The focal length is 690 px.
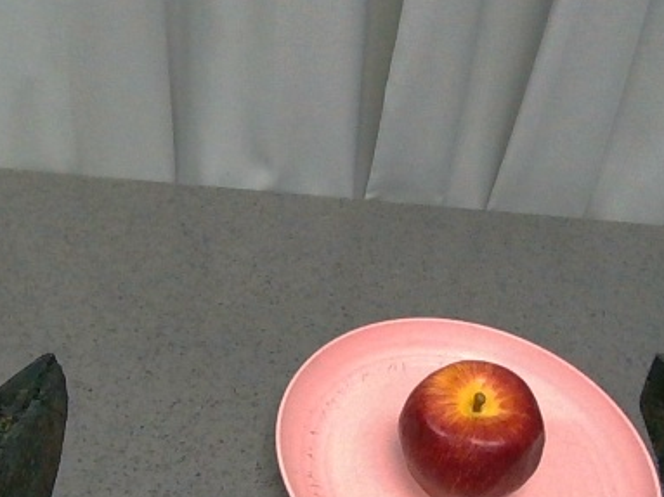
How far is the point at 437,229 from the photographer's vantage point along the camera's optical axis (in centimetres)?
70.2

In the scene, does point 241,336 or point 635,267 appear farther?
point 635,267

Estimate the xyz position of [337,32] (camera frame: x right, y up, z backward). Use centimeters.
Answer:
(0.4, 19.7, -63.2)

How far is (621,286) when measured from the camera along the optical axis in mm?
645

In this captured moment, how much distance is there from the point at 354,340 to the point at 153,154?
33.8 cm

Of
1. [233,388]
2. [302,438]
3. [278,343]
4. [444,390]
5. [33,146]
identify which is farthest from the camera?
[33,146]

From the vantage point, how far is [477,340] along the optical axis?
0.517m

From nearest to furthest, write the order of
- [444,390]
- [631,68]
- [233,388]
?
[444,390]
[233,388]
[631,68]

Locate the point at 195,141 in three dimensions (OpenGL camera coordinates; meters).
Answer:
(-0.143, 0.112, -0.712)

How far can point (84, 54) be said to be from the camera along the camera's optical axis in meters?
0.658

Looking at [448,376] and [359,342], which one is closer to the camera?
[448,376]

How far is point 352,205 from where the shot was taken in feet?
2.392

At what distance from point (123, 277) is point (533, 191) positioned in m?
0.417

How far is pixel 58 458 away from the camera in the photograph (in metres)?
0.094

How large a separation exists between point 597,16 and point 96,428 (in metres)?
0.528

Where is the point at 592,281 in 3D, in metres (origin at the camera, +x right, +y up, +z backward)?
(0.236, -0.030, -0.645)

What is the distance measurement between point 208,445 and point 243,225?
277 millimetres

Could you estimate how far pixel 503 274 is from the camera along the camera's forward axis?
0.643 m

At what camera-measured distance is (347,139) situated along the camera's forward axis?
0.691 metres

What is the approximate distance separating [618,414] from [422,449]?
15.4cm

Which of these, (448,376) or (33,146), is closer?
(448,376)

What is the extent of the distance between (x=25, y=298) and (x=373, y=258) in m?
0.306

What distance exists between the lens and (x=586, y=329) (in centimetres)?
58.4
